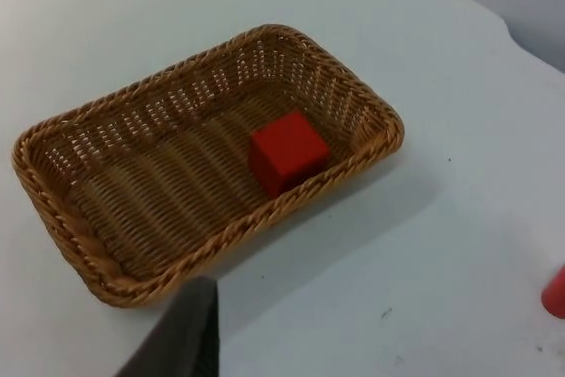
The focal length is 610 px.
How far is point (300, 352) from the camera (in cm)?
45.6
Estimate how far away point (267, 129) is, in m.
0.51
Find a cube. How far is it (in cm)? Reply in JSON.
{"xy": [288, 153], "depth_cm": 49.9}
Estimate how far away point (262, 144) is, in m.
0.50
